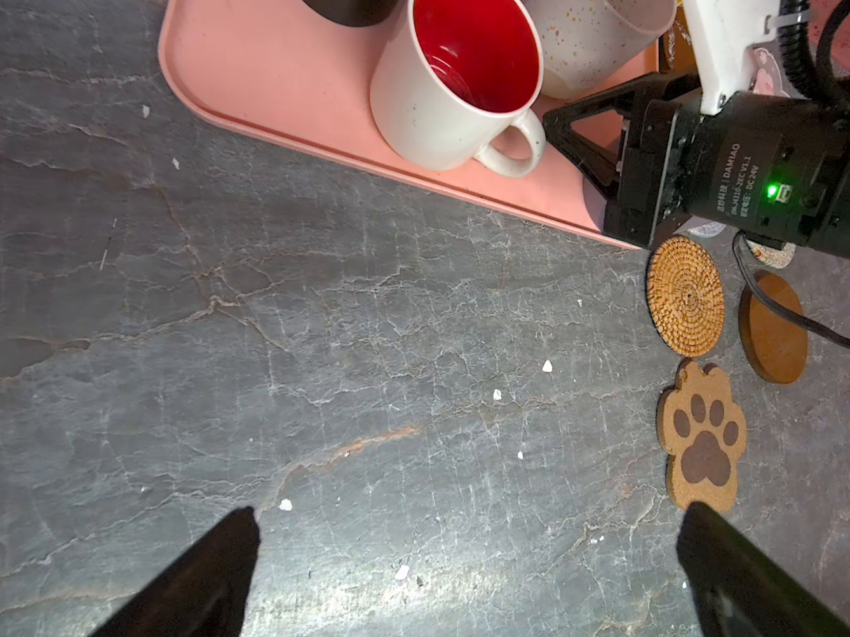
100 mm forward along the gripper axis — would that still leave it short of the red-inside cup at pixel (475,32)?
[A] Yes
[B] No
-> A
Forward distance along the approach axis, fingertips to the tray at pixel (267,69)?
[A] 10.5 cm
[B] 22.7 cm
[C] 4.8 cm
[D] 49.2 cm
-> B
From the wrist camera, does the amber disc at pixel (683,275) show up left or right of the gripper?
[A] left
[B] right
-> B
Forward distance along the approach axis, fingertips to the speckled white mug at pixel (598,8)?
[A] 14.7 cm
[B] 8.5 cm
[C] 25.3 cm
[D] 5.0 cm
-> C
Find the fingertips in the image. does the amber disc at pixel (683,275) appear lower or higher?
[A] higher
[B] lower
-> A
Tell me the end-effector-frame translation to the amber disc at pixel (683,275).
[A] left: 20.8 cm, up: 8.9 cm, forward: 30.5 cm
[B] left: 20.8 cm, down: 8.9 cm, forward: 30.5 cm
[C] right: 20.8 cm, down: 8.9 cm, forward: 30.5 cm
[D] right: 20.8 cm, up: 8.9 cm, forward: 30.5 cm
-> C
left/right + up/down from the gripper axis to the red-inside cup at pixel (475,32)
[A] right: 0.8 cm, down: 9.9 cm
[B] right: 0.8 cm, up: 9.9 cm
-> B
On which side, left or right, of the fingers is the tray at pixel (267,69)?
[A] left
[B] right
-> A
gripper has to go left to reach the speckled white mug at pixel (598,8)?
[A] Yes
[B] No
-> B
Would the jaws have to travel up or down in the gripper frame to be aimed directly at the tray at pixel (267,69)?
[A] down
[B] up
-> B
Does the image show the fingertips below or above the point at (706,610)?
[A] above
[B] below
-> A
